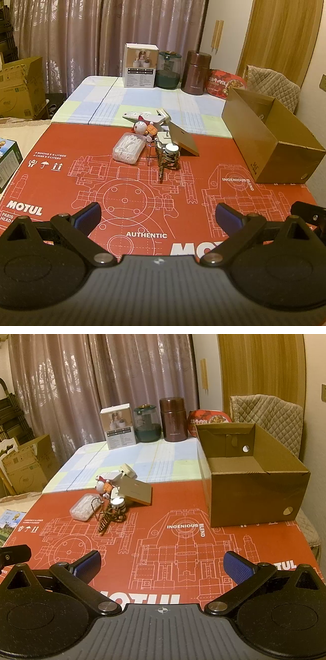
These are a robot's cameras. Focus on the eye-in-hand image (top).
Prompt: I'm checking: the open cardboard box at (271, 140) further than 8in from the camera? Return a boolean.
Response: True

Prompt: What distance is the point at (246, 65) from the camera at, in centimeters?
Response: ~80cm

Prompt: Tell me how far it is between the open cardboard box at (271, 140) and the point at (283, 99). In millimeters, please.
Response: ~756mm

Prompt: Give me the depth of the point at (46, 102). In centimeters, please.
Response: ~123cm

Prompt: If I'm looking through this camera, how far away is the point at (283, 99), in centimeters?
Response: ~88cm

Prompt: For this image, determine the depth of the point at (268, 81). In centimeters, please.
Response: ~83cm

